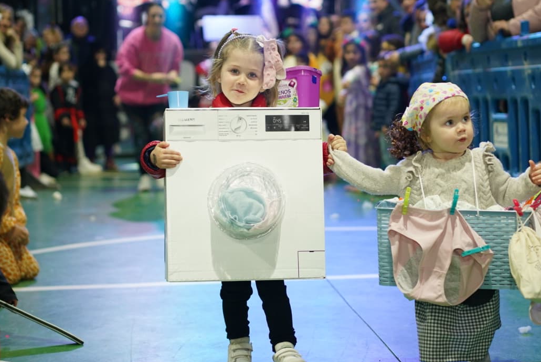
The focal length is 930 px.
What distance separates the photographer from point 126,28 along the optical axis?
19692 millimetres

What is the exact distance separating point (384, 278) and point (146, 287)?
2375mm

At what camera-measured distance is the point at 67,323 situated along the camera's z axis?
15.7 feet

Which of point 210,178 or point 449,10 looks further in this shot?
point 449,10

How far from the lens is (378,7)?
1143cm

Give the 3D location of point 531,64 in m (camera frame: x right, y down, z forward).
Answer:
(1.77, -0.79, 6.24)

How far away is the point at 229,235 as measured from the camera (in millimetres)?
3439

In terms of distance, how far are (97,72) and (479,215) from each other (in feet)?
37.6

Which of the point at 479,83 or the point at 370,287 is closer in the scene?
the point at 370,287

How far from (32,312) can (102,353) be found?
3.14 ft

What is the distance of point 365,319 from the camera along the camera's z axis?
4.63 metres

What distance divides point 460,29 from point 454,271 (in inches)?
186

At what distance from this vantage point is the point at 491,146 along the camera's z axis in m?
3.58

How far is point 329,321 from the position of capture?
15.2 ft

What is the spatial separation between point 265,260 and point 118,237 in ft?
13.5

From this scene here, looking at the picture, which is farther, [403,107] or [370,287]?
[403,107]

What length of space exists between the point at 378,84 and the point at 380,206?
672 cm

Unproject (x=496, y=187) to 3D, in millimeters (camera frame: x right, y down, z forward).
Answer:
(881, 27, 3594)

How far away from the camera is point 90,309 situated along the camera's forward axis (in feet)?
16.6

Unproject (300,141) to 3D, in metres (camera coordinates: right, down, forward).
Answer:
(0.11, -0.15, 3.44)

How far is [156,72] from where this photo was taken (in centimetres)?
1086

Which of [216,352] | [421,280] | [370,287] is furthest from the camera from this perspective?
[370,287]

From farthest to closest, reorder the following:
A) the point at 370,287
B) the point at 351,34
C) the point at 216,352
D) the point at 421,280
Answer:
the point at 351,34, the point at 370,287, the point at 216,352, the point at 421,280
